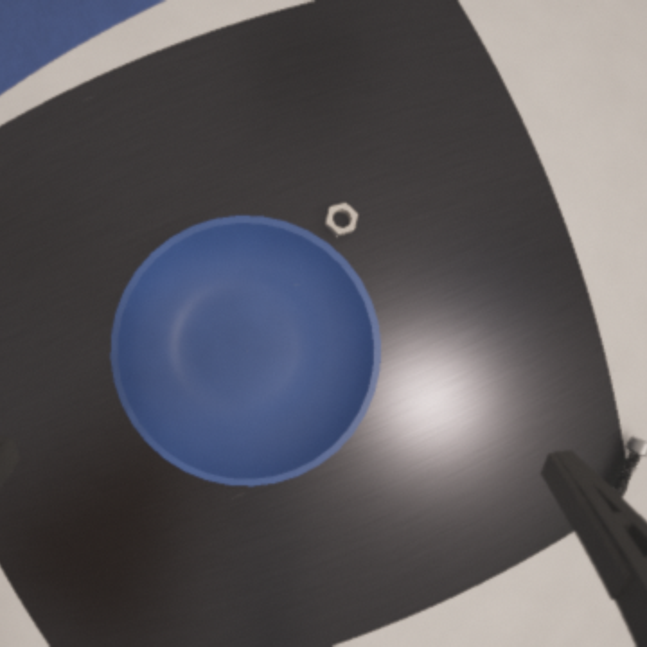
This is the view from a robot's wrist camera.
Using the gripper's own axes, the move from the fingertips to the spot at pixel (2, 493) is 15.0 cm left, 11.4 cm down and 9.5 cm forward.
Looking through the camera, the bolt seen at (631, 462) is about 21.7 cm away.
Along the gripper's own axes, the nut seen at (345, 211) is offset from the fingertips by 2.7 cm right, 1.6 cm up and 15.3 cm forward.
Checking the bowl seen at (245, 351) against the spot at pixel (88, 496), the one nearer my gripper is the bowl seen at (245, 351).
The lateral offset of the bolt seen at (631, 462) from the gripper fingertips is 19.8 cm right.
